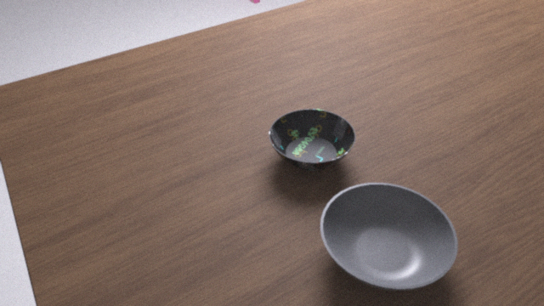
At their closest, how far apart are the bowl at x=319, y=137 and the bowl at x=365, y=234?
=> 0.051 m
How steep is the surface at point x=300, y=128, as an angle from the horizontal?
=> 52 deg
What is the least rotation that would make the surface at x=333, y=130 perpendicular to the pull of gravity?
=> 54 deg
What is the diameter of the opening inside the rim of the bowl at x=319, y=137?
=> 0.119 m
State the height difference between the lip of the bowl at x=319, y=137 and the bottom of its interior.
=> 0.035 m
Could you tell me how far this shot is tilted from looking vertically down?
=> 49 deg
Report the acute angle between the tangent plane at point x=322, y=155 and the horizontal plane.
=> 0 deg
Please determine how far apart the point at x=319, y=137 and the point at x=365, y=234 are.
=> 0.189 m
